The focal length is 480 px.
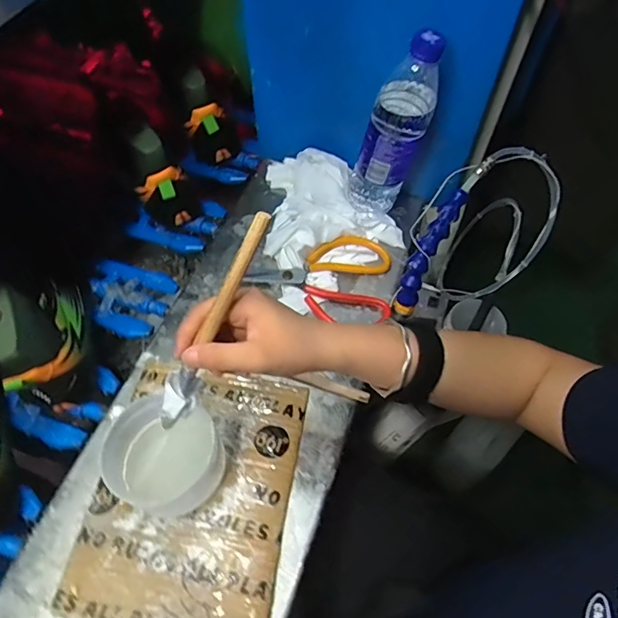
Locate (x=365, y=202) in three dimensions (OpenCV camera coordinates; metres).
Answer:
(0.076, -0.143, 0.648)

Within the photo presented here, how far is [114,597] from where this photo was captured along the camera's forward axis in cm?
40.1

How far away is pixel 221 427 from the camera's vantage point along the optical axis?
1.571 feet

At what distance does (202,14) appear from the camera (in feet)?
2.021

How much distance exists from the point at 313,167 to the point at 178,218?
197 mm

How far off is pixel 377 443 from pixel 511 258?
2.126 feet

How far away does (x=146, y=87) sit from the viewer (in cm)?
88.5

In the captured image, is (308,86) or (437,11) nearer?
(437,11)

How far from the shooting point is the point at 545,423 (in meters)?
0.390

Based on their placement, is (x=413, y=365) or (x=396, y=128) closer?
(x=413, y=365)

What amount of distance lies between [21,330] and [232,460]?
0.232 metres

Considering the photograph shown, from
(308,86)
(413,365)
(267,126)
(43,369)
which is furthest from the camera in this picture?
(267,126)

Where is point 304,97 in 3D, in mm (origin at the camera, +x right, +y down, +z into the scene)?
(-5, -265, 603)

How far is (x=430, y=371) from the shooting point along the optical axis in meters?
0.391

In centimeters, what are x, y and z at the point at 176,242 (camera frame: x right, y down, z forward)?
(-18.8, -9.4, 67.9)

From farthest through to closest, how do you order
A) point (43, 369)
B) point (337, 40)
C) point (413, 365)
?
point (337, 40) > point (43, 369) > point (413, 365)

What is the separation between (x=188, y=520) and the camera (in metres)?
0.433

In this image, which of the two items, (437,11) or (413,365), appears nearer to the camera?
(413,365)

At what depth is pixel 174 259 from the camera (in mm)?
775

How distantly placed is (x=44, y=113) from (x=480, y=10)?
30.48 inches

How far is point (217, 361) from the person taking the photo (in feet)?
1.106

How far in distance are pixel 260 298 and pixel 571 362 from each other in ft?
0.847

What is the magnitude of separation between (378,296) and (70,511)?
39.7 cm
